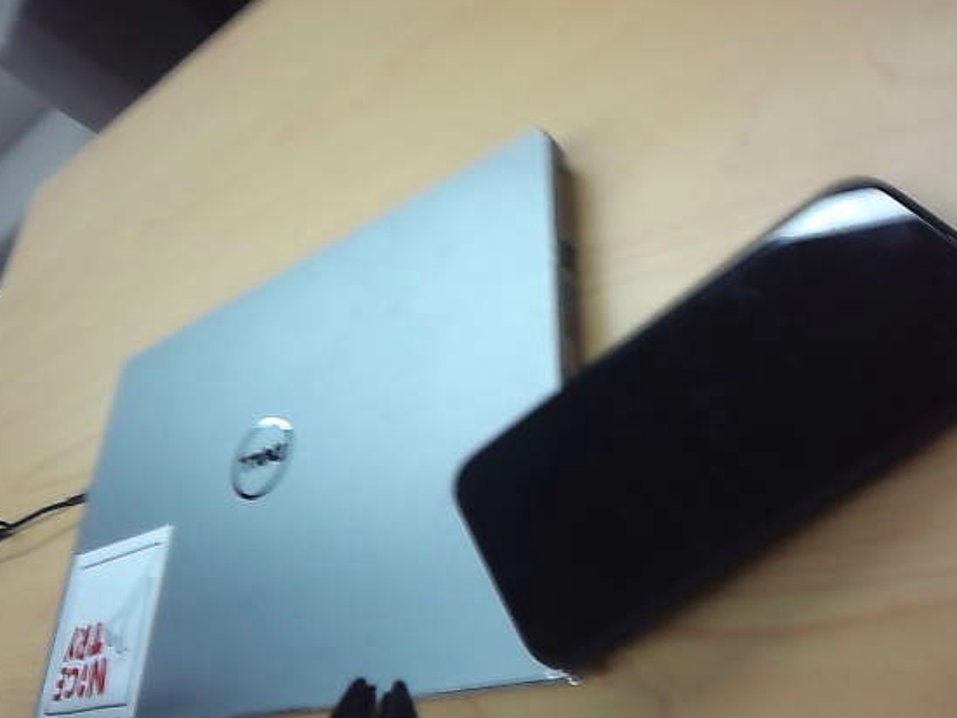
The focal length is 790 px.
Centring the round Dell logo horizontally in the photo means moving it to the right.
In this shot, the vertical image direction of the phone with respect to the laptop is up.
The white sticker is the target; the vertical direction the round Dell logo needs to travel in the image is down.
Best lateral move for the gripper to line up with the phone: right.
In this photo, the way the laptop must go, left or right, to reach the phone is right.
